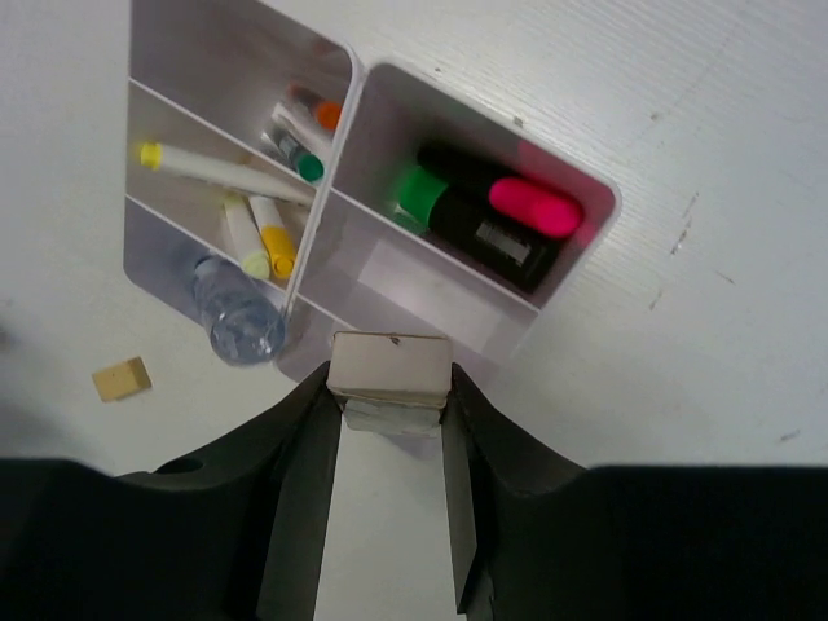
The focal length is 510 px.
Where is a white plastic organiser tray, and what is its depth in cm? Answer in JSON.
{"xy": [214, 64], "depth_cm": 23.4}
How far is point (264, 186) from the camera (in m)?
0.259
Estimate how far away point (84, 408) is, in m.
0.366
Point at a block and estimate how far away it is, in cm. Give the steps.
Location: (122, 381)
Edges: (98, 389), (145, 371)
Apparent span = √((145 − 98)² + (389 − 371)²) = 50 px
True span ≈ 3.5 cm
Distance from the camera = focal length × true span ÷ apparent span = 510 × 3.5 ÷ 50 = 35.7 cm
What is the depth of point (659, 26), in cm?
26.7
